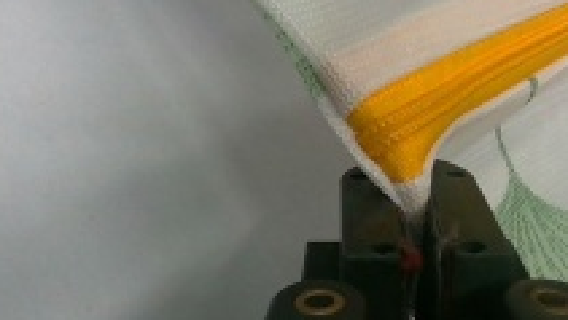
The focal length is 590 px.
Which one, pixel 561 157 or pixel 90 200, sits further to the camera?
pixel 561 157

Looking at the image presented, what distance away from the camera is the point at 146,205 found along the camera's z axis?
12.5 cm

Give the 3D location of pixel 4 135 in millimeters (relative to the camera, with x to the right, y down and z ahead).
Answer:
(-57, -5, 127)

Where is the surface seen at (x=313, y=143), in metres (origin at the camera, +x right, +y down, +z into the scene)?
(0.007, -0.003, 0.125)

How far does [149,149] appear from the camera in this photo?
0.428 ft

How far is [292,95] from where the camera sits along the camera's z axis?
0.127m

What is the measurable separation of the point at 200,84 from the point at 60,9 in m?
0.037

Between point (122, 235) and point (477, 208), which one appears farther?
point (122, 235)

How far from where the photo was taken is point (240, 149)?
0.128 m

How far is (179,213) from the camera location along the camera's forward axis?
12.6 cm

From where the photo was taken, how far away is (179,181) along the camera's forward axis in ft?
0.421

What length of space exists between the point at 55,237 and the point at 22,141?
22mm

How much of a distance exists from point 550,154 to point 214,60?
9.5 centimetres

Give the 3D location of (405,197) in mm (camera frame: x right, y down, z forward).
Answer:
(20, 6, 95)

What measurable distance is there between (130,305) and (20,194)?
1.24 inches

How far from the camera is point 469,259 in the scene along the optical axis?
75 millimetres

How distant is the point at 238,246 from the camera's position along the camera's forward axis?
0.125 m

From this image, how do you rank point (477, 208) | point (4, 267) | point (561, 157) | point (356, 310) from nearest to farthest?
point (356, 310), point (477, 208), point (4, 267), point (561, 157)

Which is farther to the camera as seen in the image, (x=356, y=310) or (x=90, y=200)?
(x=90, y=200)

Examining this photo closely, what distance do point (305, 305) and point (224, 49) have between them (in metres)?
0.079

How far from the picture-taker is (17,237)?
118 millimetres

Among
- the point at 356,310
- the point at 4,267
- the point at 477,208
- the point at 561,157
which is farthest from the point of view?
the point at 561,157
